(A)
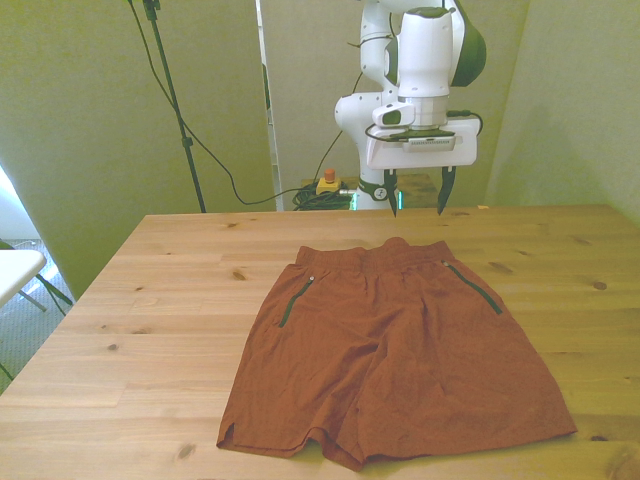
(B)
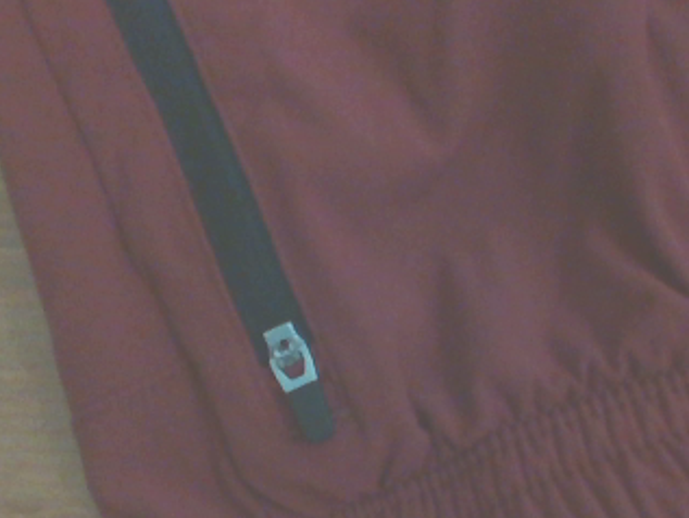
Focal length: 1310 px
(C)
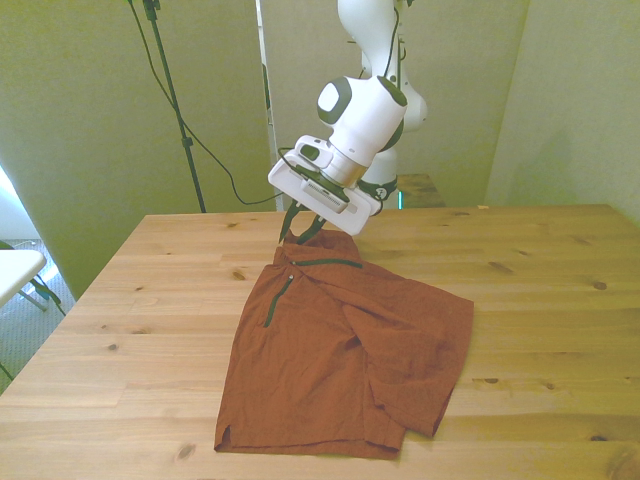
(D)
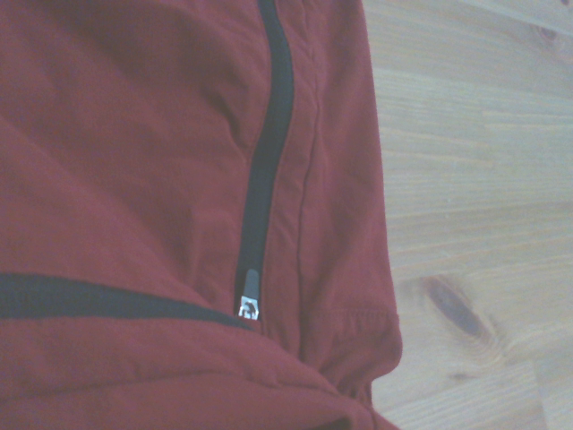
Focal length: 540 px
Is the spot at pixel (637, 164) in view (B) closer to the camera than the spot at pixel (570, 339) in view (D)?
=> yes
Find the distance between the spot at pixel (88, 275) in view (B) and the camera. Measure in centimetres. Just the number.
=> 22.9
